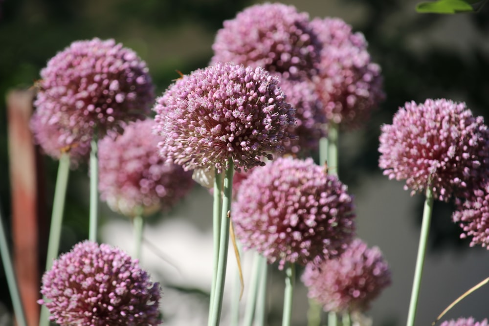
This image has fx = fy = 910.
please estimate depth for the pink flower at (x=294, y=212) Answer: 56.0 centimetres
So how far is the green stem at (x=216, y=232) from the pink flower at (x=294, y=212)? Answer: 5.6 centimetres
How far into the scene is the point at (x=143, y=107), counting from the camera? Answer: 64.0 centimetres
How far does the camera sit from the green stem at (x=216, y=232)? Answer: 53.0 centimetres
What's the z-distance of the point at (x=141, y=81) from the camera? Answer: 63.5 centimetres
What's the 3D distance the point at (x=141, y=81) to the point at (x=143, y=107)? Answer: 1.9 centimetres
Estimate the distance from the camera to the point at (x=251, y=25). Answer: 67.2 centimetres
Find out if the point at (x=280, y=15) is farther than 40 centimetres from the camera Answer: Yes
